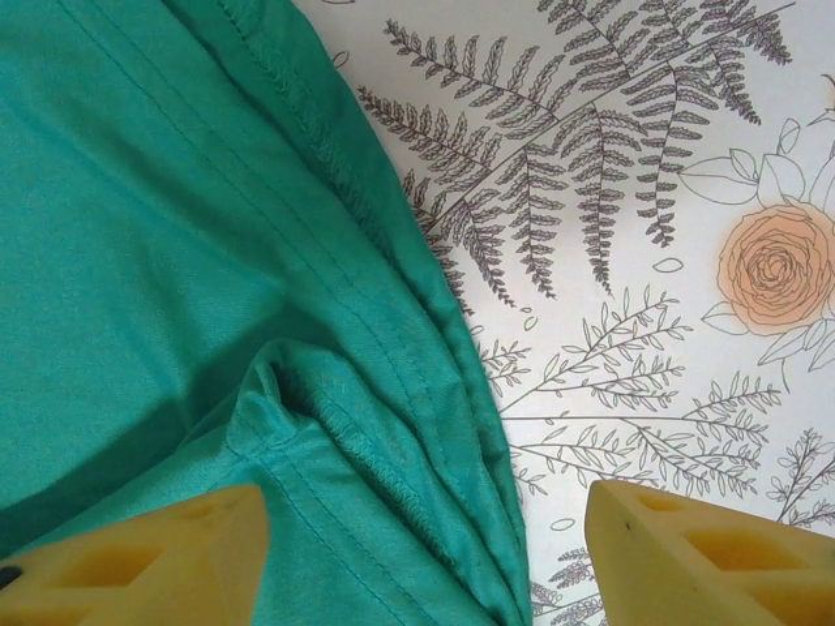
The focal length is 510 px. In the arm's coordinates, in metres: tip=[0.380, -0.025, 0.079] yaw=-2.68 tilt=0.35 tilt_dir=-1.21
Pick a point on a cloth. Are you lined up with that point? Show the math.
Cloth: at (230, 309)
Where the gripper would land: (417, 412)
Offset right in the image ≈ -0.055 m
Offset up in the image ≈ 0.032 m
Image right, in the arm's axes = (cos(yaw), sin(yaw)) = (cos(-2.68), sin(-2.68)) = (-0.895, -0.445)
Image up, in the arm's axes = (-sin(yaw), cos(yaw)) = (0.445, -0.895)
Move = offset right · image right + offset up · image up = -0.055 · (-0.895, -0.445) + 0.032 · (0.445, -0.895) = (0.063, -0.004) m
New position = tip + move = (0.380, -0.025) + (0.063, -0.004) = (0.443, -0.029) m
Length of the move = √(0.063² + (-0.004)²) = 0.063 m
Lined up (within 0.02 m)? 0.063 ≥ 0.02, so no
